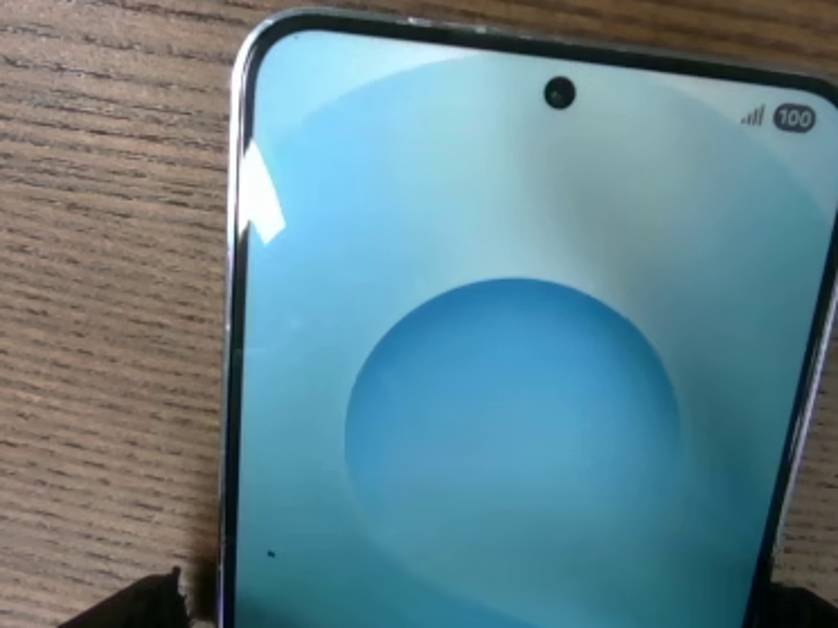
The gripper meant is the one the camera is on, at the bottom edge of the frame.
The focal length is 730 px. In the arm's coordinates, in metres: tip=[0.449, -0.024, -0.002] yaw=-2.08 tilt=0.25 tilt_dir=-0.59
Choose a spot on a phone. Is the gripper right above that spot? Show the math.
Phone: pixel (539, 214)
Where the gripper would land: (476, 618)
Offset right in the image ≈ 0.007 m
Offset up in the image ≈ 0.052 m
Image right, in the arm's axes = (cos(yaw), sin(yaw)) = (cos(-2.08), sin(-2.08)) = (-0.487, -0.873)
Image up, in the arm's axes = (-sin(yaw), cos(yaw)) = (0.873, -0.487)
Move = offset right × image right + offset up × image up = 0.007 × (-0.487, -0.873) + 0.052 × (0.873, -0.487) = (0.042, -0.031) m
Goal = tip + move = (0.449, -0.024) + (0.042, -0.031) = (0.491, -0.055) m
Length of the move = √(0.042² + (-0.031)²) = 0.052 m
Lined up (within 0.02 m)? 0.052 ≥ 0.02, so no
